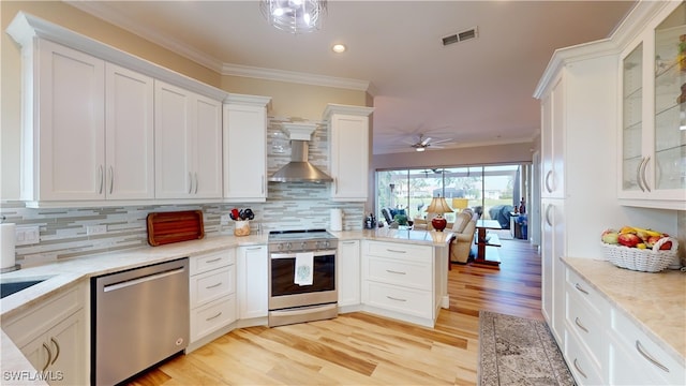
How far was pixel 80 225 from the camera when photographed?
2.04 meters

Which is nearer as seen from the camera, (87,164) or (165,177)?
(87,164)

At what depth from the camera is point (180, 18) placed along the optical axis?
2262 millimetres

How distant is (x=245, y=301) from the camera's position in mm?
2666

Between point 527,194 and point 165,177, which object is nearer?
point 165,177

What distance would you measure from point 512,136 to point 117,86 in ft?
24.8

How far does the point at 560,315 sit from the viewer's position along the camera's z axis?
2162 millimetres

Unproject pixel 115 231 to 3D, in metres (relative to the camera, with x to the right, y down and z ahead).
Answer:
(-1.95, 0.33, 2.24)

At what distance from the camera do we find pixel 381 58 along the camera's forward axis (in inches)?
113

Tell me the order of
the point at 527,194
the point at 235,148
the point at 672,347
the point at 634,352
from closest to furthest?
the point at 672,347, the point at 634,352, the point at 235,148, the point at 527,194

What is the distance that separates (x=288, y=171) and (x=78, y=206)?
5.66 feet

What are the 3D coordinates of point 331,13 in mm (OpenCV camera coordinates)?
(-93, -1478, 2156)

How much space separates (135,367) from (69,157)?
60.6 inches

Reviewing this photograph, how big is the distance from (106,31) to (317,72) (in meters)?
1.96

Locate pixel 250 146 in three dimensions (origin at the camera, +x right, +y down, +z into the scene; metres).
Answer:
(-1.03, -0.52, 2.91)

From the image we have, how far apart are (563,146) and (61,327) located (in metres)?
3.52

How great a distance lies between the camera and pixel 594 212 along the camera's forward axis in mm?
1950

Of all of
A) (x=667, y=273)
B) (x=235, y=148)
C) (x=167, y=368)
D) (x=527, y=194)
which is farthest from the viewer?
(x=527, y=194)

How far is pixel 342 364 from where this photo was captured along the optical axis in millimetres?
2133

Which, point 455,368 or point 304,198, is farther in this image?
point 304,198

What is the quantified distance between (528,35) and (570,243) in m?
1.88

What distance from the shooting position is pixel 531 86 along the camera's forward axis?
3529mm

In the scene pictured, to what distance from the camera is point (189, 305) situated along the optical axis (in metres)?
2.23
